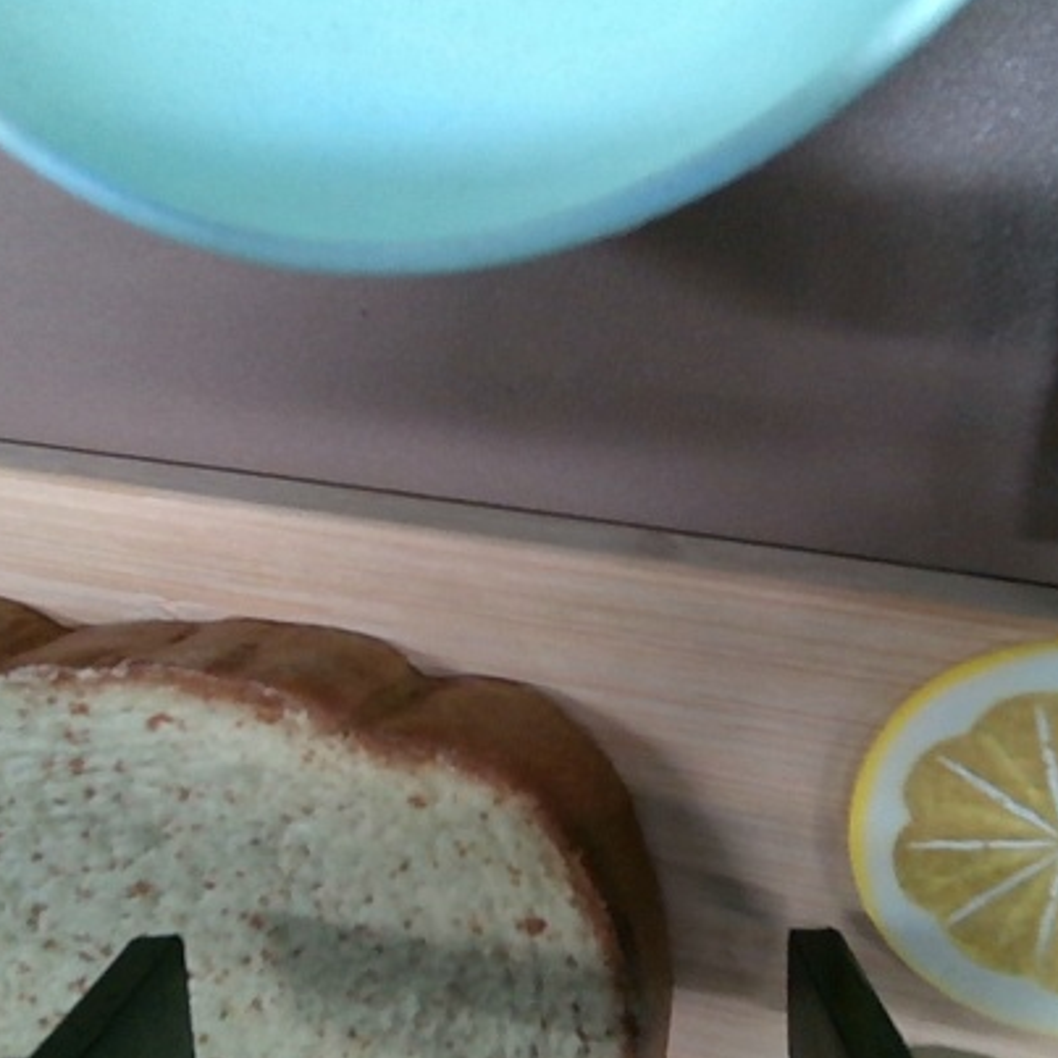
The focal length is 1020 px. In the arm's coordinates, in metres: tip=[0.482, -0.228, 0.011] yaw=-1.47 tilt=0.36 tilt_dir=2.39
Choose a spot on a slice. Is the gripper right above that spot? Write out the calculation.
Slice: at (397, 867)
Going straight down, the gripper lands at: (490, 946)
Error right in the image ≈ -0.008 m
Error up in the image ≈ 0.024 m
Image right, in the arm's axes = (cos(yaw), sin(yaw)) = (cos(-1.47), sin(-1.47)) = (0.101, -0.995)
Image up, in the arm's axes = (-sin(yaw), cos(yaw)) = (0.995, 0.101)
Move = error right · image right + error up · image up = -0.008 · (0.101, -0.995) + 0.024 · (0.995, 0.101) = (0.023, 0.010) m
Goal = tip + move = (0.482, -0.228) + (0.023, 0.010) = (0.505, -0.218) m
Distance to move = √(0.023² + 0.010²) = 0.025 m
Lined up (within 0.02 m)? 0.025 ≥ 0.02, so no
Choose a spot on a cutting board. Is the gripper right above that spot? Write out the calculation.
Cutting board: at (736, 676)
Going straight down, the gripper lands at: (490, 946)
Error right in the image ≈ 0.036 m
Error up in the image ≈ 0.052 m
Image right, in the arm's axes = (cos(yaw), sin(yaw)) = (cos(-1.47), sin(-1.47)) = (0.101, -0.995)
Image up, in the arm's axes = (-sin(yaw), cos(yaw)) = (0.995, 0.101)
Move = error right · image right + error up · image up = 0.036 · (0.101, -0.995) + 0.052 · (0.995, 0.101) = (0.055, -0.031) m
Goal = tip + move = (0.482, -0.228) + (0.055, -0.031) = (0.537, -0.259) m
Distance to move = √(0.055² + (-0.031)²) = 0.063 m
Lined up (within 0.02 m)? 0.063 ≥ 0.02, so no
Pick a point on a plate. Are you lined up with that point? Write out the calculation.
Plate: at (321, 106)
Going straight down, the gripper lands at: (490, 946)
Error right in the image ≈ -0.011 m
Error up in the image ≈ 0.123 m
Image right, in the arm's axes = (cos(yaw), sin(yaw)) = (cos(-1.47), sin(-1.47)) = (0.101, -0.995)
Image up, in the arm's axes = (-sin(yaw), cos(yaw)) = (0.995, 0.101)
Move = error right · image right + error up · image up = -0.011 · (0.101, -0.995) + 0.123 · (0.995, 0.101) = (0.121, 0.023) m
Goal = tip + move = (0.482, -0.228) + (0.121, 0.023) = (0.603, -0.205) m
Distance to move = √(0.121² + 0.023²) = 0.123 m
Lined up (within 0.02 m)? 0.123 ≥ 0.02, so no
